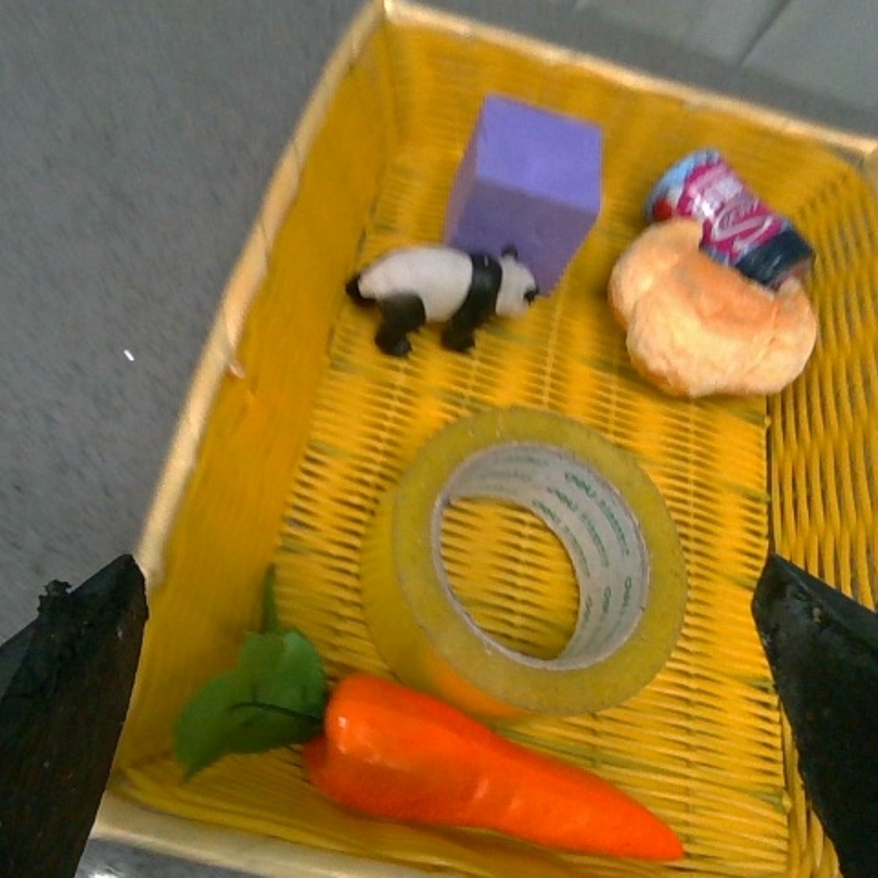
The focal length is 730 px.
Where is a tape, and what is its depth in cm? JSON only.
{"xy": [540, 461], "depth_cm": 27.8}
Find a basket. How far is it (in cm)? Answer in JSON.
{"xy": [833, 474], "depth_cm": 31.9}
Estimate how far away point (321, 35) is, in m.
0.444
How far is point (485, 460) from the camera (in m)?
0.269
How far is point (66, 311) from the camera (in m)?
0.328
